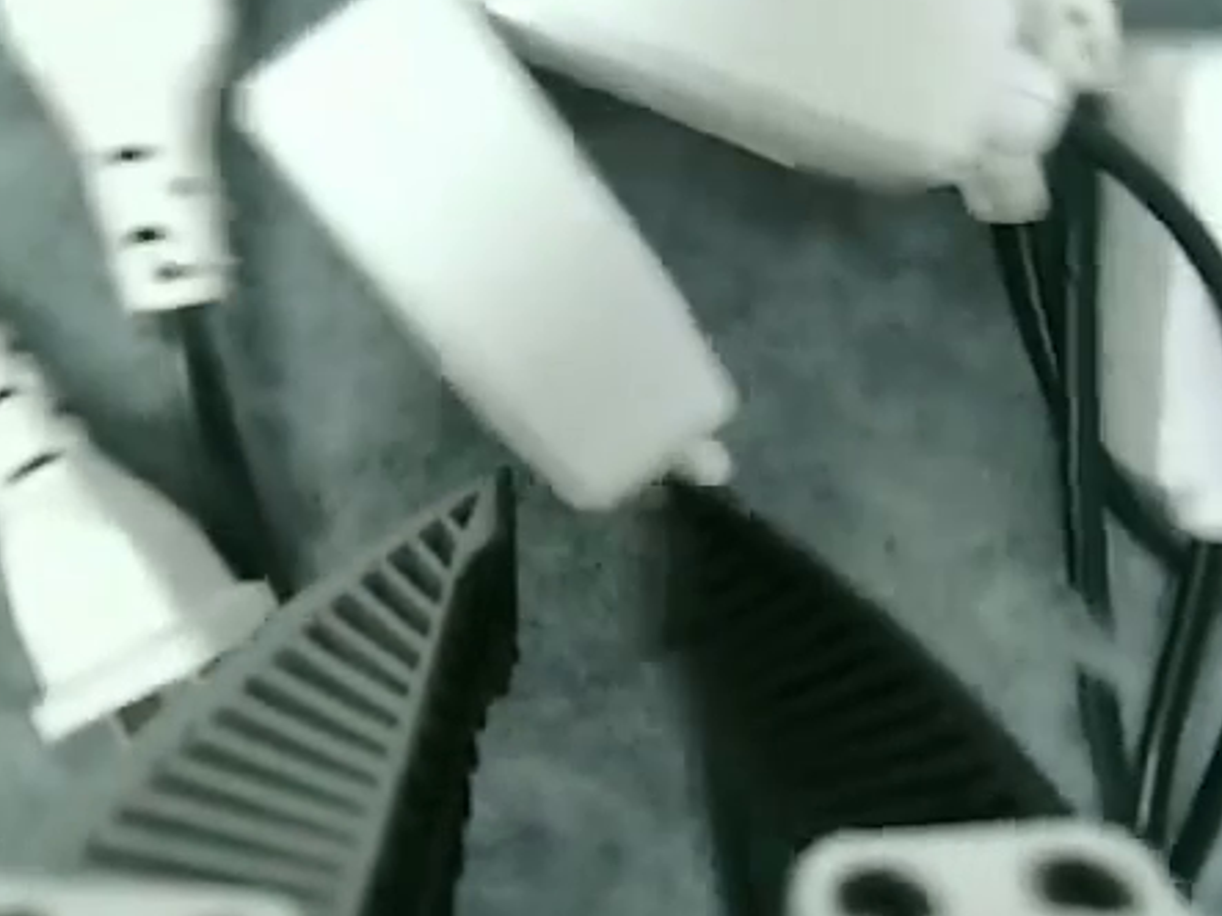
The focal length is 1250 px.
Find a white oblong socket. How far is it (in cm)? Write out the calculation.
Position in the image: (484, 241)
Endpoints: (321, 22), (680, 471)
Apparent size = √((680 - 321)² + (471 - 22)²) = 575 px
True size ≈ 4.7 cm
Distance from the camera = focal length · true size / apparent size = 1250 · 4.7 / 575 = 10.2 cm
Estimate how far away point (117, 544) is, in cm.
10.5
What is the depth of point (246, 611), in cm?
11.0
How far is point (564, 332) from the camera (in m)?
0.102
